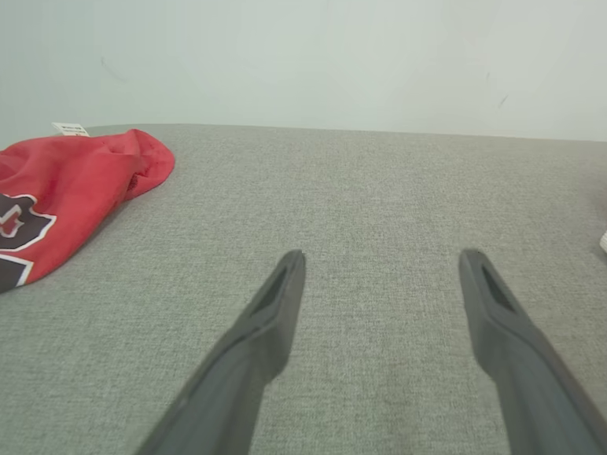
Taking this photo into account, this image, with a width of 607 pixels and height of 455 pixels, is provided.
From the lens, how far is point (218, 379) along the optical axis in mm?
72

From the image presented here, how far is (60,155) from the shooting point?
0.328 m

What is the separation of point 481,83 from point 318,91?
0.837 ft

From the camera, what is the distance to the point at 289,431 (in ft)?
0.542

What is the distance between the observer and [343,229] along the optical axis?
26.7 cm

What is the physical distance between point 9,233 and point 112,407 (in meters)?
0.146

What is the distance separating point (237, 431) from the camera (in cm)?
7.1

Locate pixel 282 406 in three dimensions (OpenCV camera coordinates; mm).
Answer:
(-9, 82, 174)

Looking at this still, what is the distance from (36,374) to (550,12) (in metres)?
0.691

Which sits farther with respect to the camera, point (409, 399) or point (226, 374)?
point (409, 399)

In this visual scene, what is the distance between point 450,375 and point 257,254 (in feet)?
0.457

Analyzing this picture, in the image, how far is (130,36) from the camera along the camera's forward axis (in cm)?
60.7

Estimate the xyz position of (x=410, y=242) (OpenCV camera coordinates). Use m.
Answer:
(0.073, 0.010, 0.250)

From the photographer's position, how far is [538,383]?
0.061m

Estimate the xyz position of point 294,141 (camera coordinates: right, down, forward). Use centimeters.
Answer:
(-0.7, -9.1, 41.8)

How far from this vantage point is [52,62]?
2.106 feet

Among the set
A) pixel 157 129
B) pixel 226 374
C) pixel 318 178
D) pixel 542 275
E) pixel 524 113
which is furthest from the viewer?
pixel 524 113

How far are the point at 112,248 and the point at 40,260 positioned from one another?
3.8 centimetres

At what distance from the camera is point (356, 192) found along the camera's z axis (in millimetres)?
307

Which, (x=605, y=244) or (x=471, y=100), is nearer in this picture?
(x=605, y=244)

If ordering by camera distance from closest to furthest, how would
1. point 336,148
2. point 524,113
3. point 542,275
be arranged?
point 542,275, point 336,148, point 524,113

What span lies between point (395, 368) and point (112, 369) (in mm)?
138

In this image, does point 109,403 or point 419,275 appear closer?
point 109,403
